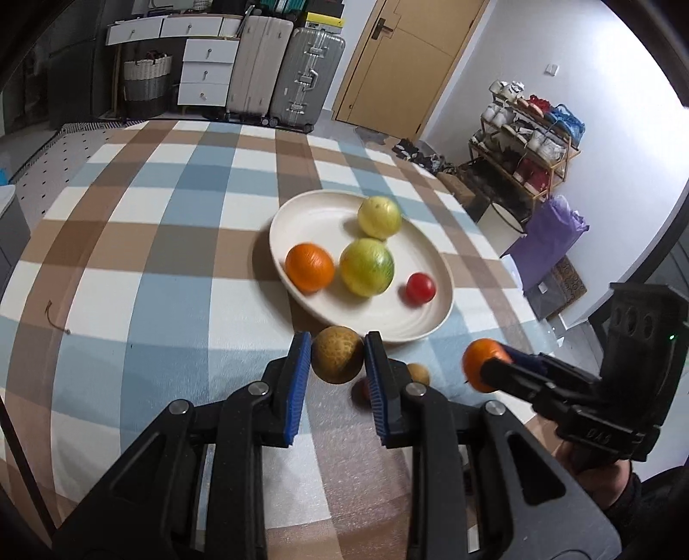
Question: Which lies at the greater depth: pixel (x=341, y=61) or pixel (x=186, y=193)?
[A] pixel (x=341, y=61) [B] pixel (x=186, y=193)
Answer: [A]

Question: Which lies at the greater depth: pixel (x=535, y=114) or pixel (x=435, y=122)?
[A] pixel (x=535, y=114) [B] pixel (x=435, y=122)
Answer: [B]

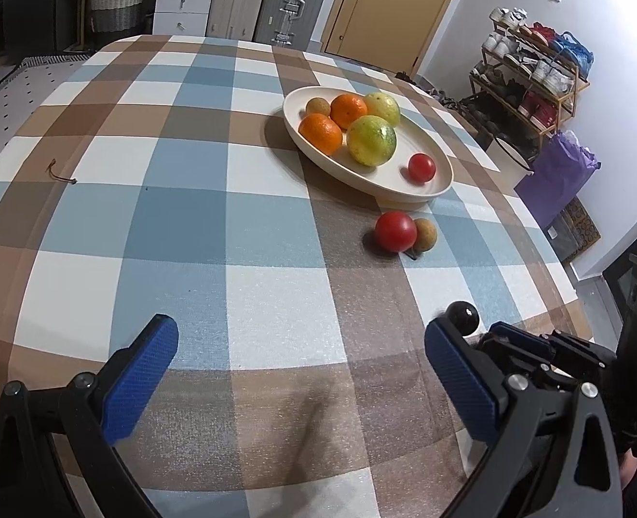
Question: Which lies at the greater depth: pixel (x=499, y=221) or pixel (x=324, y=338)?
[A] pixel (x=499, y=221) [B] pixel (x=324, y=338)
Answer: [A]

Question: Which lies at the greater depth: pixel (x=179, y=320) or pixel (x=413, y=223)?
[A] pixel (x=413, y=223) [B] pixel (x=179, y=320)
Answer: [A]

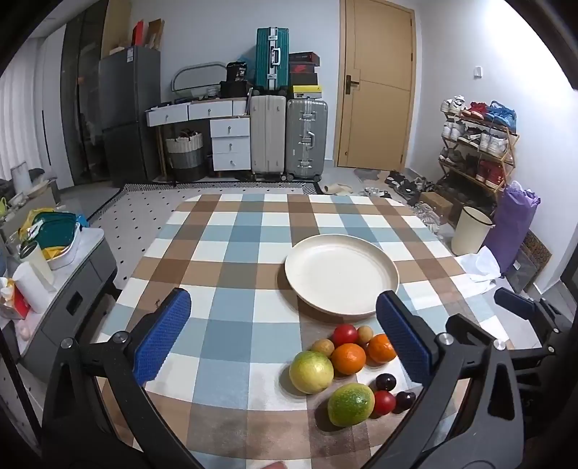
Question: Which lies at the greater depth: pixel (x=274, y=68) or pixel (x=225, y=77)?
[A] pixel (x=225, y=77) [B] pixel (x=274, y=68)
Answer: [A]

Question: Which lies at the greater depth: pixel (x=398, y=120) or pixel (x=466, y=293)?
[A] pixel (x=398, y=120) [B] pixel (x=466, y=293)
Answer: [A]

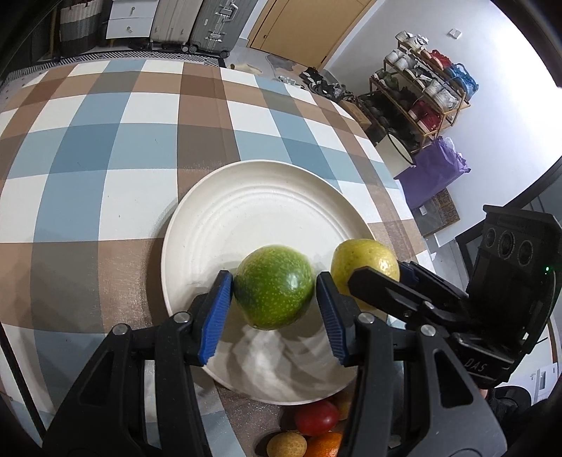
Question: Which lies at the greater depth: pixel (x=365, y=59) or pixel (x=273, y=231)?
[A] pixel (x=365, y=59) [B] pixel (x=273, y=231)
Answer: [A]

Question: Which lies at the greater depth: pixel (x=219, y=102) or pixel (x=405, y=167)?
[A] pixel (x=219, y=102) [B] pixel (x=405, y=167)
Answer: [B]

